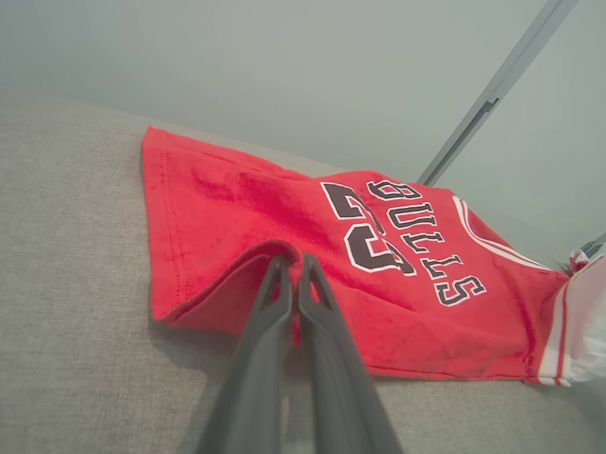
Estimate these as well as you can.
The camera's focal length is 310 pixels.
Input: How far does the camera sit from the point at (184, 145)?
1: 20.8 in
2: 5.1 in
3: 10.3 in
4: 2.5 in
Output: 3
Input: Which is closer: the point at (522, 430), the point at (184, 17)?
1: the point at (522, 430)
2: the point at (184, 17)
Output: 1
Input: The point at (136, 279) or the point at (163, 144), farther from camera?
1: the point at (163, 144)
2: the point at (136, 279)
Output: 1
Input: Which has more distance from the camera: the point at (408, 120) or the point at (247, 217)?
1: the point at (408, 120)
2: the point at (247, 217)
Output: 1
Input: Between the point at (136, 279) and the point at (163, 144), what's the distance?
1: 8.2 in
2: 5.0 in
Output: 2
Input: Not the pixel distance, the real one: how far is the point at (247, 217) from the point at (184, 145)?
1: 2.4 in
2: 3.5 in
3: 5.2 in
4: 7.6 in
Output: 2
